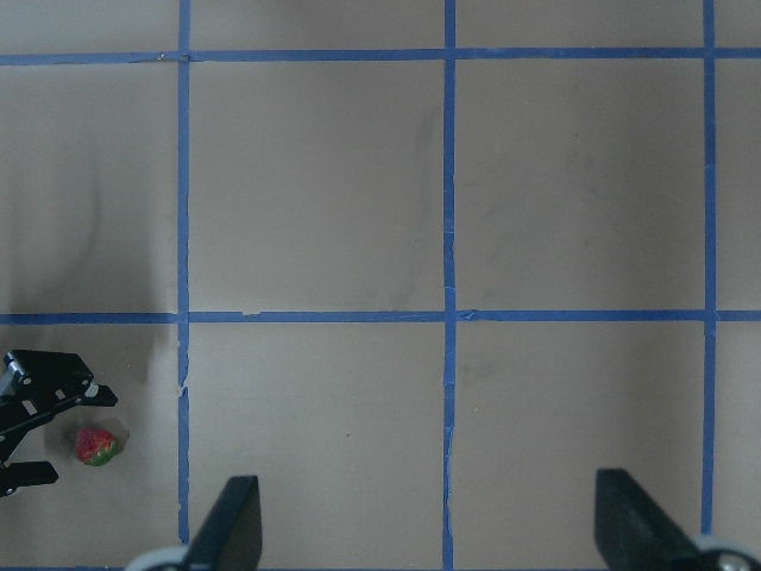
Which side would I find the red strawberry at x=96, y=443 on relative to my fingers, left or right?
left
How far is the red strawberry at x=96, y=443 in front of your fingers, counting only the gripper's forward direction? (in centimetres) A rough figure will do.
roughly 31 cm
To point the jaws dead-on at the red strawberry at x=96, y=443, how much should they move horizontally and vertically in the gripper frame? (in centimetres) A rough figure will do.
left 27 cm, then down 11 cm
